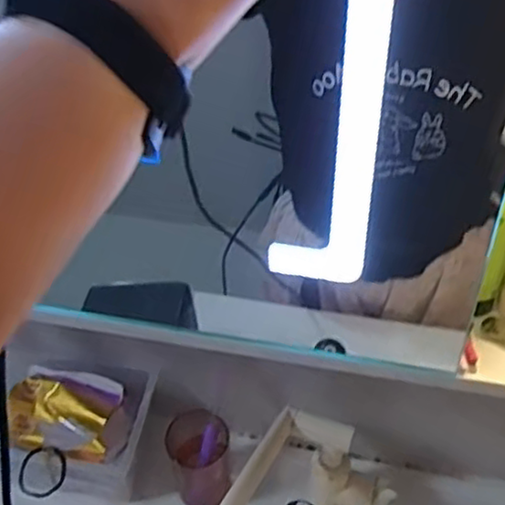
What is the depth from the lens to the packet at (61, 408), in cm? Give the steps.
Edge pixels: (8, 418), (130, 418)
Real size parallel to the image plane ≈ 13.4 cm
Apparent size = 130 - 8 = 122 px
Focal length ≈ 670 px
Distance = focal length × real size / apparent size = 670 × 13.4 / 122 = 73.6 cm
